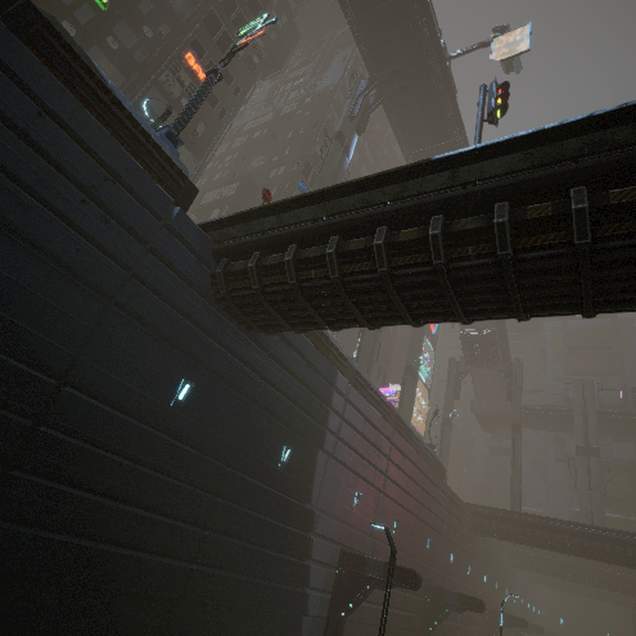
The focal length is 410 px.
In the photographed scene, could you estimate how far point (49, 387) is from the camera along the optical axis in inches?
358

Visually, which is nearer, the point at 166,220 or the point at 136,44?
the point at 166,220

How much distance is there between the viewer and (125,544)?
10.4 metres

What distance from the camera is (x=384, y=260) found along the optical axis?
380 inches

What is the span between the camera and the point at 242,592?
13516mm

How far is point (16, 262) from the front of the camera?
8.87m

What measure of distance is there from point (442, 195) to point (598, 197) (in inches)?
116

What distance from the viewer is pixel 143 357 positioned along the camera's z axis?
37.0 feet

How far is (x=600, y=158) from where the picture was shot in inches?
303

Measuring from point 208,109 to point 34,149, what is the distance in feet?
74.3

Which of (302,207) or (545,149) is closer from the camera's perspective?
(545,149)

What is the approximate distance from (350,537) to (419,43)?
33370mm

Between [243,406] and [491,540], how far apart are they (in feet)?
137

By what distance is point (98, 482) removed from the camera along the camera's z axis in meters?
9.86

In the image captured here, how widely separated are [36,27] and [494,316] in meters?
13.0

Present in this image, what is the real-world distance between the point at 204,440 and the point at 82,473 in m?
3.84

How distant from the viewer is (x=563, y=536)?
33.0m

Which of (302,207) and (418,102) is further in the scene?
(418,102)

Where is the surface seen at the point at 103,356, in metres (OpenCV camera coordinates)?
(-5.41, 0.97, 10.35)

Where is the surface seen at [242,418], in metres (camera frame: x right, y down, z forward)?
(-2.65, 3.50, 14.44)

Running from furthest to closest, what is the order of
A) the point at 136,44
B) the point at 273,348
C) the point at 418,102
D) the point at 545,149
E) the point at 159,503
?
1. the point at 418,102
2. the point at 136,44
3. the point at 273,348
4. the point at 159,503
5. the point at 545,149

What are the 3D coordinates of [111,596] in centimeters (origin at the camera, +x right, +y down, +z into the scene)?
(-508, 685, 1017)

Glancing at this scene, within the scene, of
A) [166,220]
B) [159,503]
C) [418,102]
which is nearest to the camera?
[159,503]
